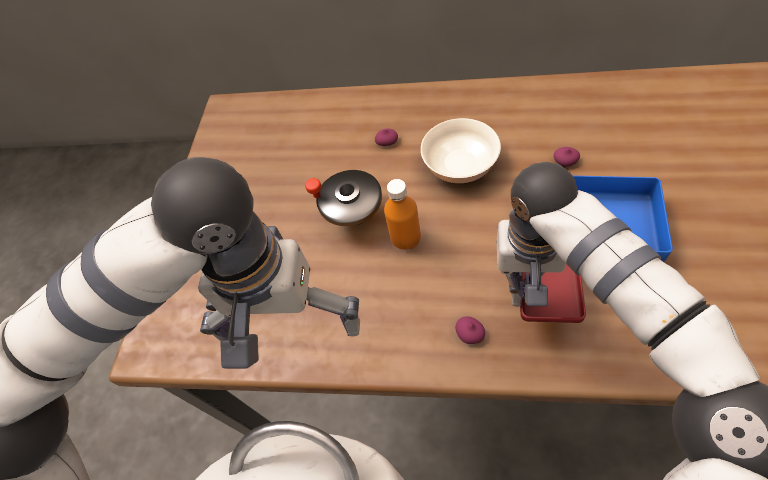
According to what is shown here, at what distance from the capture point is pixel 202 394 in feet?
3.402

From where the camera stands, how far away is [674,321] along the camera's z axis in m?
0.439

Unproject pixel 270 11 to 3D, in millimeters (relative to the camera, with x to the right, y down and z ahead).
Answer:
(-387, -780, 1737)

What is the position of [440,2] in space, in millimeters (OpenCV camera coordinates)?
(185, -777, 1665)

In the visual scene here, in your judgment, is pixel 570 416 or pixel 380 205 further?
pixel 570 416

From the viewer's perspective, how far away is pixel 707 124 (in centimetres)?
97.5

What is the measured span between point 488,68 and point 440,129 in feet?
3.270

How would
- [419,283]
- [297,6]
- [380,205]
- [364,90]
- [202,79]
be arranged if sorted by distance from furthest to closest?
[202,79], [297,6], [364,90], [380,205], [419,283]

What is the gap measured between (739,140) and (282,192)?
0.874m

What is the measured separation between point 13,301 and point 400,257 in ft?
5.987

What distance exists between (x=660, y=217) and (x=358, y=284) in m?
0.521

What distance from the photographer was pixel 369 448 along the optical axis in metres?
0.331

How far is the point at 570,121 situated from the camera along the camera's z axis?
1.026 m

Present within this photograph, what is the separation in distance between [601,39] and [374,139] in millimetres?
1117

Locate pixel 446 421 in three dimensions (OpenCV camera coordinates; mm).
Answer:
(186, 541, 1518)

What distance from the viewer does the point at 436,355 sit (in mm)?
806

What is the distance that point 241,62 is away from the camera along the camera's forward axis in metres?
1.931

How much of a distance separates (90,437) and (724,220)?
1.839 metres

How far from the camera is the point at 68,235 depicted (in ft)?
6.949

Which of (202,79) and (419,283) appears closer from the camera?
(419,283)

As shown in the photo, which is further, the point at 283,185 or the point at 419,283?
the point at 283,185

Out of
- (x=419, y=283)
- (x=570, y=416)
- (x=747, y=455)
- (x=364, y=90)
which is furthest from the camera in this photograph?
(x=570, y=416)

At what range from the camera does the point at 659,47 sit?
1.748 meters
